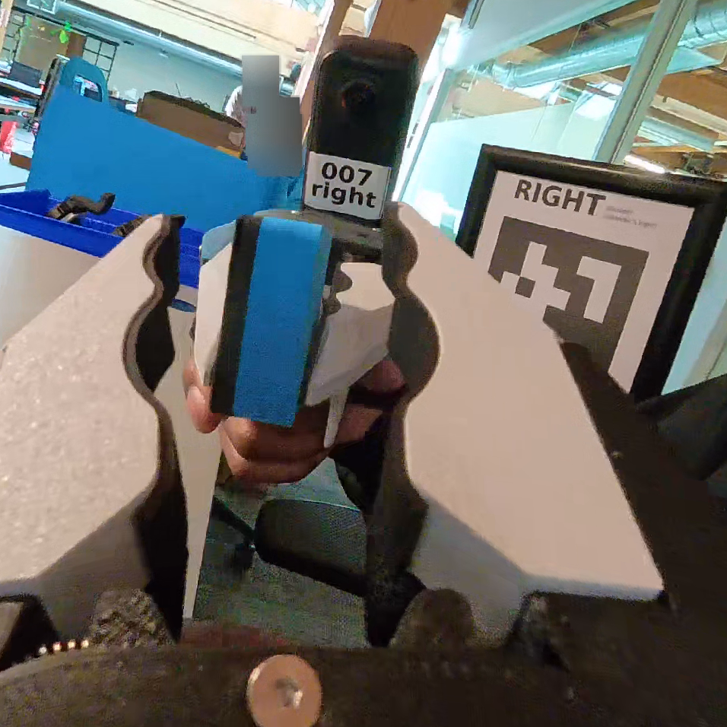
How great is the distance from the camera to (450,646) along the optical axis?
62 mm

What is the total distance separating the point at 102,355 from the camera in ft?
0.289

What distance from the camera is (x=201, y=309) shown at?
18.1cm

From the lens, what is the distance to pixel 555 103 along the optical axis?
4036 mm

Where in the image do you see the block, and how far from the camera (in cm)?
(271,319), 14.7 cm

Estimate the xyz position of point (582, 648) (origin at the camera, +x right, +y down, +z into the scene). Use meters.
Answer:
(0.019, 0.025, 0.064)

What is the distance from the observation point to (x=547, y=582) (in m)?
0.069

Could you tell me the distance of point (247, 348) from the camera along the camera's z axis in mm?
149

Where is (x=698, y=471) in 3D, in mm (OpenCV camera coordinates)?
(173, 52, 366)

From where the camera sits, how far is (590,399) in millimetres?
89

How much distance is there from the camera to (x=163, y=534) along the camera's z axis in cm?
7.4
